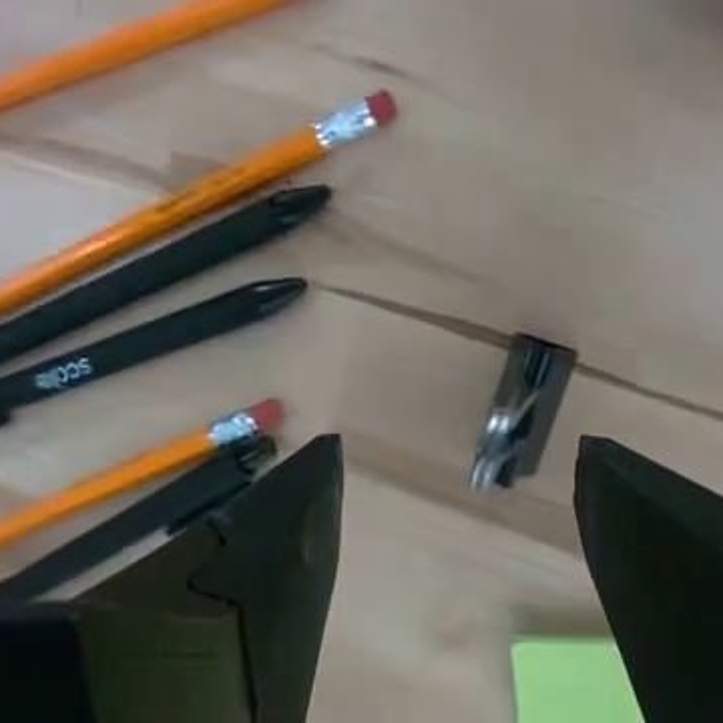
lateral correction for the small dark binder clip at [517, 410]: right
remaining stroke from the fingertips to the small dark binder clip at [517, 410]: 44 mm
